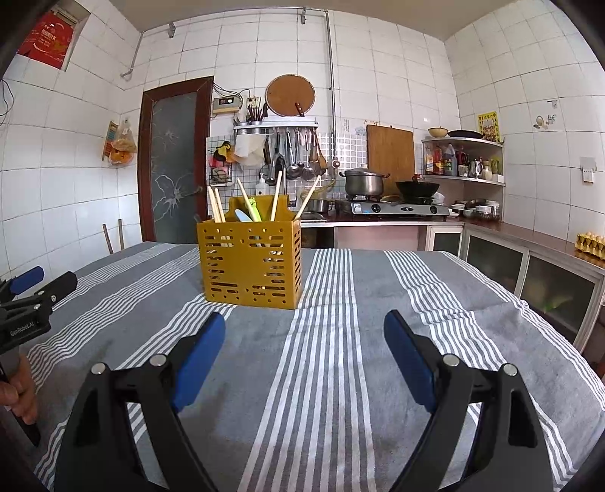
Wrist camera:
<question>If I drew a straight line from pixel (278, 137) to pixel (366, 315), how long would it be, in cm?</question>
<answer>Best guess: 149.4 centimetres.</answer>
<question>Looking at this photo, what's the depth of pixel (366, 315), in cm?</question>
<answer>The depth is 30.3 centimetres.</answer>
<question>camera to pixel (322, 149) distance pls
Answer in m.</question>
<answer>1.602 metres or so.</answer>
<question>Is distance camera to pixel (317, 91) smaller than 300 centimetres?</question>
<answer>yep</answer>
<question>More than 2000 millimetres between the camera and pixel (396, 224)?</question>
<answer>nope</answer>
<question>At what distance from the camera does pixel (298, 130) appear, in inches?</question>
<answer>It's roughly 59.7 inches from the lens.</answer>
